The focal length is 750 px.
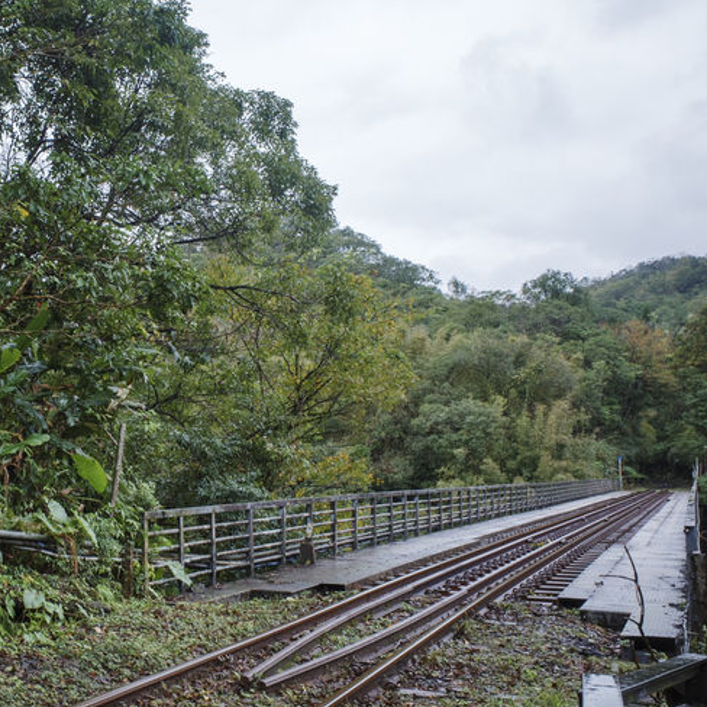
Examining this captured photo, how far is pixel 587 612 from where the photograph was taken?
958 centimetres

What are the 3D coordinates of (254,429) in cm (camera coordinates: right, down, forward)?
(-204, 156, 1544)

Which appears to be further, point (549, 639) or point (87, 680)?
point (549, 639)

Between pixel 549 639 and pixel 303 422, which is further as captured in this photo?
pixel 303 422

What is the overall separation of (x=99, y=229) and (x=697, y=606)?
8.85 m

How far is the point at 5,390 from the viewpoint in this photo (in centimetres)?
762

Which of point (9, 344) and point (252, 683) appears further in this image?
point (9, 344)

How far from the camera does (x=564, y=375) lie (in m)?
47.2

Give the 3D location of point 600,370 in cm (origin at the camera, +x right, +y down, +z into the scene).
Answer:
(1999, 133, 6189)

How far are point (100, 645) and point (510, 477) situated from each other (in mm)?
35942

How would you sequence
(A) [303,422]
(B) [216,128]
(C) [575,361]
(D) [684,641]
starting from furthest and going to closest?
(C) [575,361], (A) [303,422], (B) [216,128], (D) [684,641]

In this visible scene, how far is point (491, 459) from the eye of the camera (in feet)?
125

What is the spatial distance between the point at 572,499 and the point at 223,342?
28.9 metres

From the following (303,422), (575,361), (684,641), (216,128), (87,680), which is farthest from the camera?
(575,361)

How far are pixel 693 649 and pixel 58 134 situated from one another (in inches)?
455

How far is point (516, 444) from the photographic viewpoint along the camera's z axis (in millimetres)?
42260

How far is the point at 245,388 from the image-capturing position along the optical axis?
14700 millimetres

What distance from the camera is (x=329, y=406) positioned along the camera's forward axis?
1898 centimetres

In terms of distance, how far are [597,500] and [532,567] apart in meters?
27.1

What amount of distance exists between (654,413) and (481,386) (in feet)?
103

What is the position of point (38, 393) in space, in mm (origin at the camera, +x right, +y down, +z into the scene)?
(-3581, 452, 8440)

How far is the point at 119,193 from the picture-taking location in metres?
11.2

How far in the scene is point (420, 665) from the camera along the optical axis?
7230 millimetres
